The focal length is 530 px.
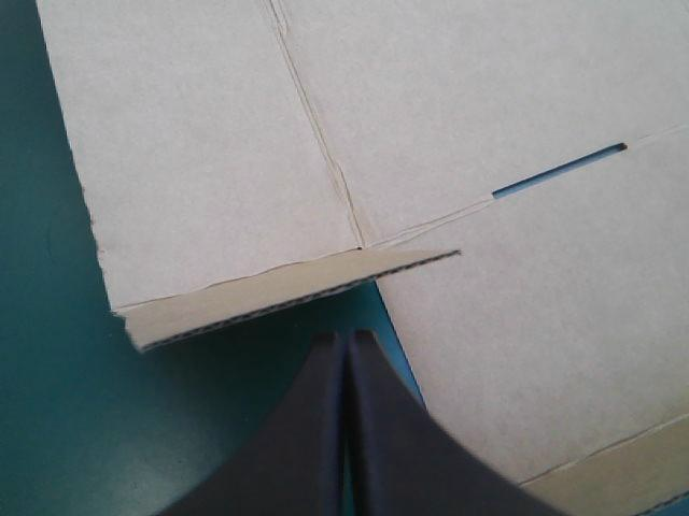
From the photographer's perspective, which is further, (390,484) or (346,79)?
(346,79)

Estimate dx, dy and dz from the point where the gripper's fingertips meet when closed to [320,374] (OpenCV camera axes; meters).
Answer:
(-0.005, -0.006, -0.025)

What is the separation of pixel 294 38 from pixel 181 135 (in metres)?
0.070

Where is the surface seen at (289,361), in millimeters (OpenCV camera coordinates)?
(-20, 51, 208)

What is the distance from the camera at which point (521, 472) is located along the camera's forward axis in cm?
19.2

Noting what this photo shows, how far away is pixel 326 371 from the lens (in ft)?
0.317

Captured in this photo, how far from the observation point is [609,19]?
0.799ft

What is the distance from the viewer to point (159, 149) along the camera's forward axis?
0.239 meters

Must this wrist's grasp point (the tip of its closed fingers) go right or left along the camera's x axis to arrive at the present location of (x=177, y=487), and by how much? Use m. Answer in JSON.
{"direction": "left", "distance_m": 0.062}

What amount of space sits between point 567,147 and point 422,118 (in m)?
0.062

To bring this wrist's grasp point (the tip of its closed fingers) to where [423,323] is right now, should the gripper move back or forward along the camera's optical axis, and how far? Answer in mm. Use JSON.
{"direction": "forward", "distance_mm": 89}

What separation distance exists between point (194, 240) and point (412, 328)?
3.86 inches

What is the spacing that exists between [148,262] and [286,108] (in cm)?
9.1

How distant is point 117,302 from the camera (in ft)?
0.720

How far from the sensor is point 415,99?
0.239 metres

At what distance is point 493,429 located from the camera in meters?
0.196

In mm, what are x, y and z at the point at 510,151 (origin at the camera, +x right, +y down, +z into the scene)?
(73, -35, 228)

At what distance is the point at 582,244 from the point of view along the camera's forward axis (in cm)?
21.5

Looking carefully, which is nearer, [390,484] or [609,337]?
[390,484]

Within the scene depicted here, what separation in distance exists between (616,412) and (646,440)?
0.043 feet

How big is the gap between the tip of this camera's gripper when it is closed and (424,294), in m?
0.099

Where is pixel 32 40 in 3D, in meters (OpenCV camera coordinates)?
(-0.149, -0.093, 0.261)

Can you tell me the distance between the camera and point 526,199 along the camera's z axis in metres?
0.222

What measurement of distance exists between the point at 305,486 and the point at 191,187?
7.34 inches

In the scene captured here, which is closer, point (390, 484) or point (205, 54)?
point (390, 484)
